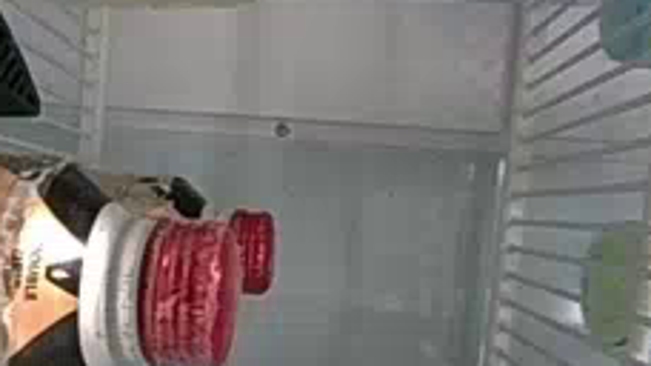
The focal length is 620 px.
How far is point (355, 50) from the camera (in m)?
0.41
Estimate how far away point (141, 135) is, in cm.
42.9
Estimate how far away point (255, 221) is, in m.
0.27
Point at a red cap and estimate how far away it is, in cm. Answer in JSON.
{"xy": [192, 275], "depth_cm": 13.6}
